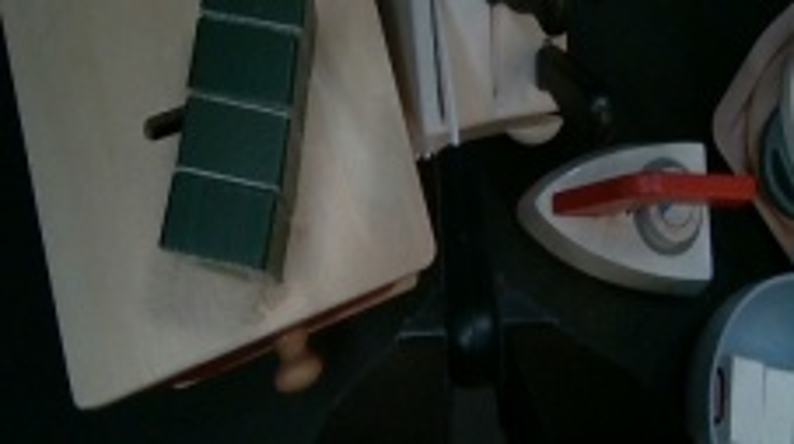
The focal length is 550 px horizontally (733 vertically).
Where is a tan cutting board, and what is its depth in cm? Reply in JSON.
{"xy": [145, 92], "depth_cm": 21.6}
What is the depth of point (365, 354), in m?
0.321
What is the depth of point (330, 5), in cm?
23.0
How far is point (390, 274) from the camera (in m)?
0.223
